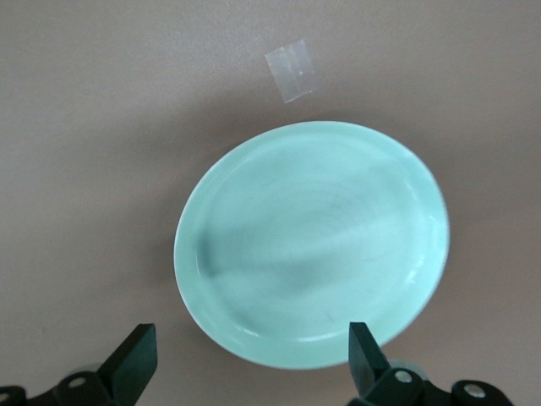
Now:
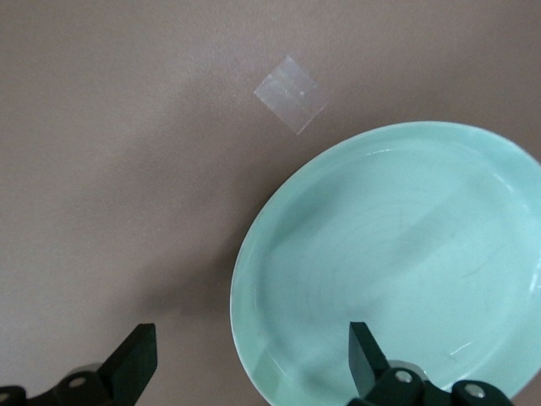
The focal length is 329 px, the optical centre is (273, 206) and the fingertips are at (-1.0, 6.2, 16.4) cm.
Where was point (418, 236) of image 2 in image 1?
[341, 216]
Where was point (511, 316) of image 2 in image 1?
[384, 301]
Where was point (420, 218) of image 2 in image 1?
[348, 203]
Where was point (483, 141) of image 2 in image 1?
[410, 163]
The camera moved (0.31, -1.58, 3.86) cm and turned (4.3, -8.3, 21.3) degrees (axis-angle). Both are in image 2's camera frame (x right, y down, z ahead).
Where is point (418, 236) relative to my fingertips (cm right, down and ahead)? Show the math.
Same point in image 1: (341, 216)
Lens distortion: small
With the camera's turn undone = (341, 216) rotated by (-4.3, 8.3, -21.3) degrees = (395, 206)
Parallax in y = 206 - 236 = -30 px
Pixels from centre = 206 - 206 = 0 px
Depth = (focal length * move down - pixels from centre * move ahead) / parallax = (329 * (-1.58) - 0 * 3.86) / (-30) = (-519.82 - 0) / (-30) = -519.82 / (-30) = 17.3 cm
Right of the camera = (x - centre x) * depth / focal length = (418 - 273) * 17.3 / 329 = 7.6 cm
Down from the camera = (y - centre y) * depth / focal length = (236 - 206) * 17.3 / 329 = 1.6 cm
Offset = (right, down, depth) - fingertips = (7.6, 1.6, 17.3) - (-1.0, 6.2, 16.4) = (8.6, -4.6, 0.9) cm
Would closing now pinch that exact spot? no
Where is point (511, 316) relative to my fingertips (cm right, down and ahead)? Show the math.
Same point in image 1: (384, 301)
Lens distortion: small
With the camera's turn undone = (384, 301) rotated by (-4.3, 8.3, -21.3) degrees = (477, 275)
Parallax in y = 275 - 316 = -41 px
Pixels from centre = 275 - 206 = 69 px
Depth = (focal length * move down - pixels from centre * move ahead) / parallax = (329 * (-1.58) - 69 * 3.86) / (-41) = (-519.82 - 266.34) / (-41) = -786.16 / (-41) = 19.2 cm
Right of the camera ≈ 14.1 cm
Down from the camera ≈ 6.5 cm
Offset = (right, down, depth) - fingertips = (14.1, 6.5, 19.2) - (-1.0, 6.2, 16.4) = (15.1, 0.3, 2.8) cm
Would closing now pinch that exact spot? no
